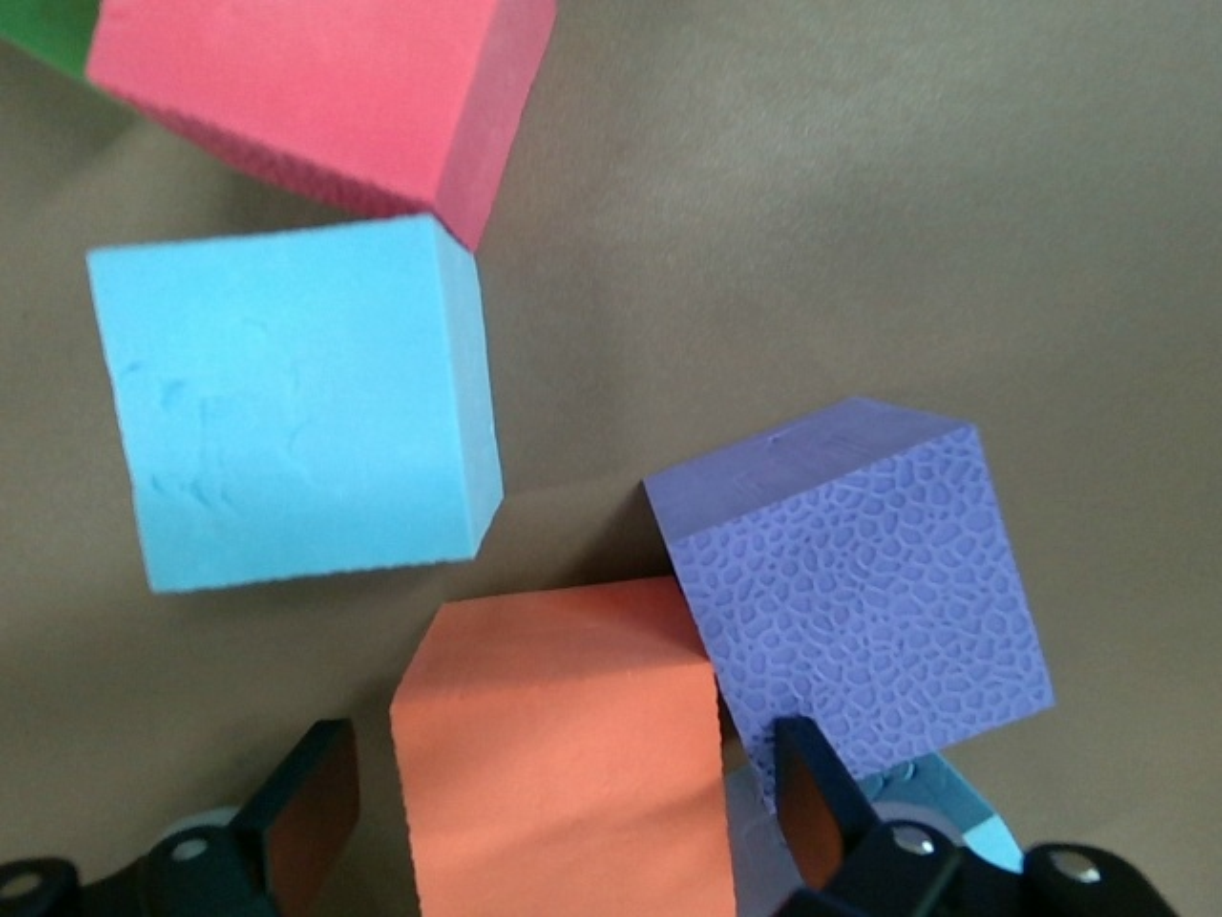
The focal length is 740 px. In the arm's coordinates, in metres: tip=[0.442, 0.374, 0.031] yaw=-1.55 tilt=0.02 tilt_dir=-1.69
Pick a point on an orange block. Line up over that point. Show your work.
Orange block: at (562, 747)
Where the gripper would land: (566, 730)
Offset right in the image ≈ 0.000 m
Offset up in the image ≈ 0.007 m (measured parallel to the ground, though from here the point appears below the landing spot)
Image right, in the arm's axes = (cos(yaw), sin(yaw)) = (cos(-1.55), sin(-1.55)) = (0.021, -1.000)
Image up, in the arm's axes = (-sin(yaw), cos(yaw)) = (1.000, 0.021)
Move = offset right · image right + offset up · image up = 0.000 · (0.021, -1.000) + 0.007 · (1.000, 0.021) = (0.007, 0.000) m
Target = tip + move = (0.442, 0.374) + (0.007, 0.000) = (0.449, 0.374) m
Length of the move = √(0.007² + 0.000²) = 0.007 m
Lined up already (within 0.02 m)? 0.007 < 0.02, so yes
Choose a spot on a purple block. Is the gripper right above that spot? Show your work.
Purple block: at (862, 572)
Where the gripper would land: (566, 730)
Offset right in the image ≈ 0.057 m
Offset up in the image ≈ 0.041 m
Image right, in the arm's axes = (cos(yaw), sin(yaw)) = (cos(-1.55), sin(-1.55)) = (0.021, -1.000)
Image up, in the arm's axes = (-sin(yaw), cos(yaw)) = (1.000, 0.021)
Move = offset right · image right + offset up · image up = 0.057 · (0.021, -1.000) + 0.041 · (1.000, 0.021) = (0.042, -0.056) m
Target = tip + move = (0.442, 0.374) + (0.042, -0.056) = (0.484, 0.318) m
Length of the move = √(0.042² + (-0.056)²) = 0.070 m
Lined up (within 0.02 m)? 0.070 ≥ 0.02, so no
